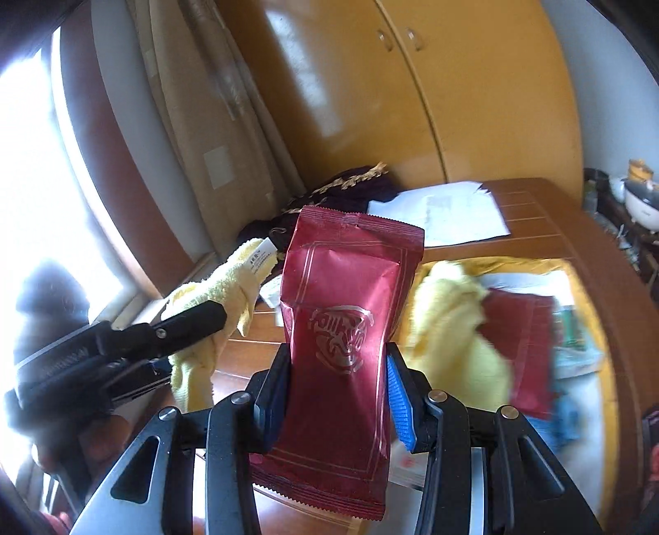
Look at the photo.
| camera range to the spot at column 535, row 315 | 20.1 cm |
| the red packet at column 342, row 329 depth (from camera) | 10.4 cm |
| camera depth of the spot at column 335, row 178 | 61.1 cm |
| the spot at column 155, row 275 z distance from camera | 40.2 cm |
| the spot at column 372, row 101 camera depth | 50.5 cm |
